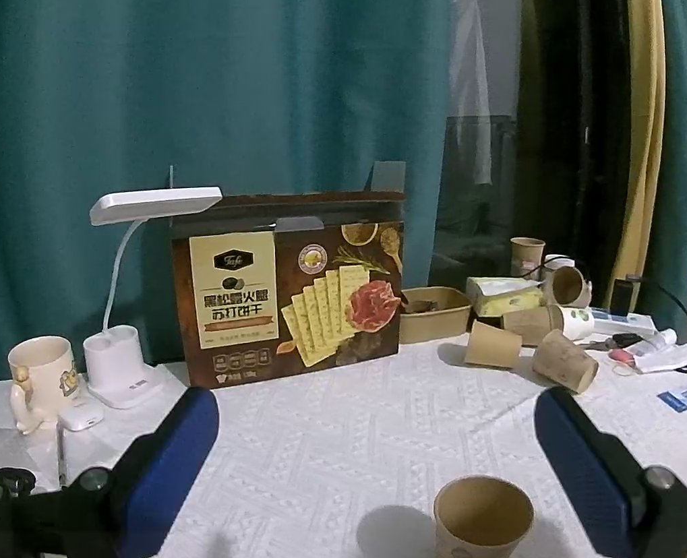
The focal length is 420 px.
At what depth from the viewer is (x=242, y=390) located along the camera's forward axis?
21.78 inches

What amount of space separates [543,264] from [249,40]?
695mm

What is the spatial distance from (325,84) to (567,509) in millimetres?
674

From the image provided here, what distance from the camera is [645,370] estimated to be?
1.741ft

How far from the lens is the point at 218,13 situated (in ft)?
1.60

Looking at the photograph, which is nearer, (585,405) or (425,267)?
(585,405)

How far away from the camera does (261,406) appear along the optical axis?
20.34 inches

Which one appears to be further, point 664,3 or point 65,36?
point 664,3

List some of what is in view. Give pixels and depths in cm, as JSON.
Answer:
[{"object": "cream ceramic mug", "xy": [43, 375], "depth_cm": 40.7}, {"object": "white tablecloth", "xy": [346, 462], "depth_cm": 41.8}, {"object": "rectangular cardboard cracker box", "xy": [289, 297], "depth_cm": 56.0}, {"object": "white desk lamp", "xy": [114, 358], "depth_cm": 49.7}, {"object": "brown paper cup", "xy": [483, 534], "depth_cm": 28.1}, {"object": "shallow kraft tray", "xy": [435, 314], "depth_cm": 68.5}]

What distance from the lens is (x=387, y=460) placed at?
419 millimetres

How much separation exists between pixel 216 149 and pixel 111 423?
40.3 centimetres

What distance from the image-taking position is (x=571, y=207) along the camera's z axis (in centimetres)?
119.2

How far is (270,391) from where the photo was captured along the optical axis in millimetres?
553

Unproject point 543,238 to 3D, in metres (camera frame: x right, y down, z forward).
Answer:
(0.684, -0.138, 1.299)

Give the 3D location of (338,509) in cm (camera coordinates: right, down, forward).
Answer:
(-0.8, 21.9, 35.1)

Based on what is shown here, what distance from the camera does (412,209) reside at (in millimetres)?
703

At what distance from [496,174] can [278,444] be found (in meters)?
1.32

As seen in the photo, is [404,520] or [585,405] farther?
[585,405]
